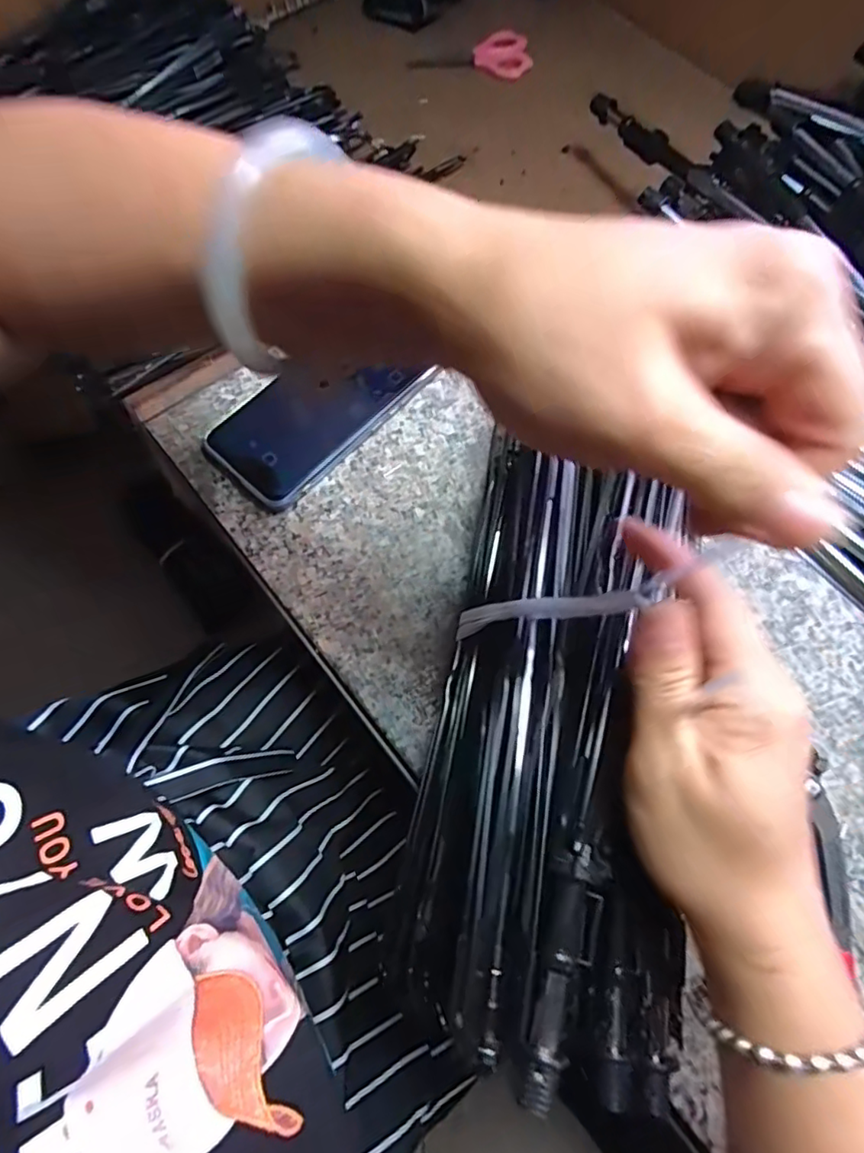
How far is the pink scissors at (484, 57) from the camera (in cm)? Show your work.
Edges: (411, 60), (526, 74)
Real span parallel to the image plane ≈ 11.0 cm
Apparent span = sqrt((526 - 411)^2 + (74 - 60)^2) = 116 px
Focal length ≈ 580 px
Depth = focal length * real span / apparent span = 580 * 11.0 / 116 = 55.0 cm
